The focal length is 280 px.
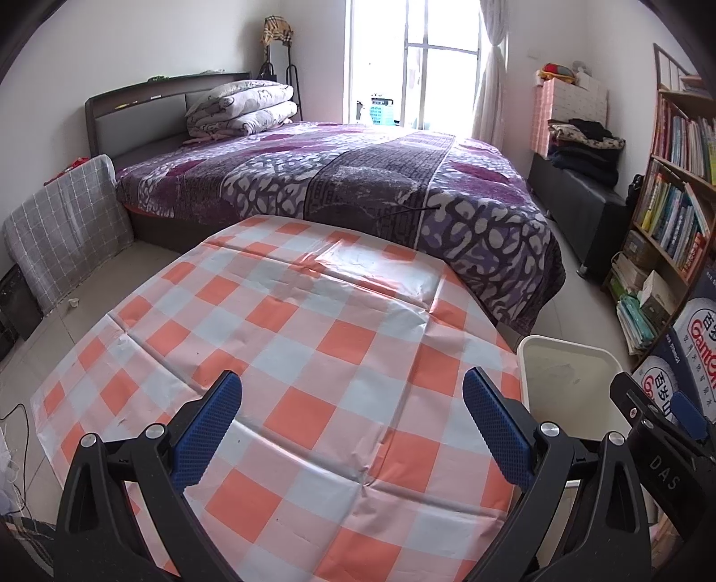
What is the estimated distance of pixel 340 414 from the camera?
26.2cm

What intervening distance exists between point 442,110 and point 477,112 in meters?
0.37

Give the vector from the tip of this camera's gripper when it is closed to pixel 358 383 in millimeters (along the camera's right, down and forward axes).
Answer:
(7, 60, 160)

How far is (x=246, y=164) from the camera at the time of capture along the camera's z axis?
0.71 metres

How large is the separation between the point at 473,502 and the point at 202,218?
0.93m

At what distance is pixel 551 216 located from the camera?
1.43 m

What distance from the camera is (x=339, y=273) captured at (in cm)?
42.2

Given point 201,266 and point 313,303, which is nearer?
point 313,303

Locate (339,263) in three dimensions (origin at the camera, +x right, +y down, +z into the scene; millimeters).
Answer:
(-21, -55, 447)

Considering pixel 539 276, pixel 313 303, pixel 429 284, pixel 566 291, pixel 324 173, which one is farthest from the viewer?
pixel 566 291

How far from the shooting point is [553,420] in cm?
40.3

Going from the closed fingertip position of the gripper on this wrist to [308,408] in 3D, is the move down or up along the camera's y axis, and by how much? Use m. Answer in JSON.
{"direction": "down", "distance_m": 0.080}

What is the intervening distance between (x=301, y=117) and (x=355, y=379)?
2.88 metres

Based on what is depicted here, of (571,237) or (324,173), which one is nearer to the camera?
(324,173)

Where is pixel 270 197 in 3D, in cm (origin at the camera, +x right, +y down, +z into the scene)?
(-20.1, -24.6, 62.9)

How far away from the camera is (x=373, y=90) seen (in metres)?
2.17

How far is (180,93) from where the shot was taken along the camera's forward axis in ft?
4.13

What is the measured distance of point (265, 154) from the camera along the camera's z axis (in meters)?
0.79

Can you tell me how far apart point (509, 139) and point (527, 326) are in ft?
7.01

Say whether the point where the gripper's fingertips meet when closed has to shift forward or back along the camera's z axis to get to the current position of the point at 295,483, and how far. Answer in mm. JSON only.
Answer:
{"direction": "forward", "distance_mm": 72}

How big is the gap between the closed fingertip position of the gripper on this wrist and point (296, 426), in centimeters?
16.0

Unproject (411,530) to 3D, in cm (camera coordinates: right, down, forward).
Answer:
(5.0, 20.0, 16.9)

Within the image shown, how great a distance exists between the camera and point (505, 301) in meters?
0.47

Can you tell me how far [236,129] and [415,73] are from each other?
1.69m

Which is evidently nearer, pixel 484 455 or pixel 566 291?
pixel 484 455

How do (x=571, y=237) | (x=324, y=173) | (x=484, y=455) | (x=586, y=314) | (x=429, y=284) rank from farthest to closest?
1. (x=571, y=237)
2. (x=586, y=314)
3. (x=324, y=173)
4. (x=429, y=284)
5. (x=484, y=455)

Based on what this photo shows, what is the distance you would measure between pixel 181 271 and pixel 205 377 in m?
0.25
